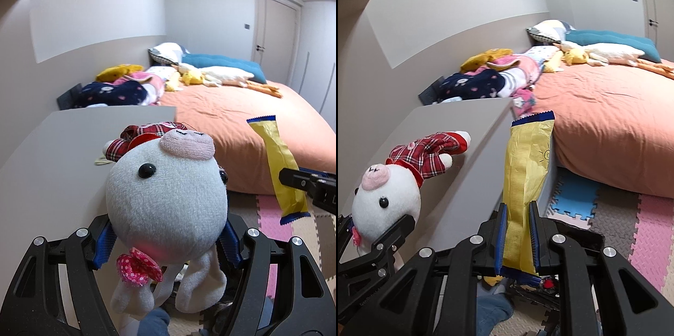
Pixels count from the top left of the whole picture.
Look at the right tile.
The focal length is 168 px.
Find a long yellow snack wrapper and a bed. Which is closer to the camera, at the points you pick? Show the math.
Long yellow snack wrapper: pixel (525, 173), depth ~ 13.1 cm
Bed: pixel (640, 124), depth ~ 61.7 cm
Compare the depths: 13.1 < 61.7
Answer: long yellow snack wrapper
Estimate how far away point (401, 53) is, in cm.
45.0
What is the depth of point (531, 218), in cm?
10.1
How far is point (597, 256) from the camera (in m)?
0.07
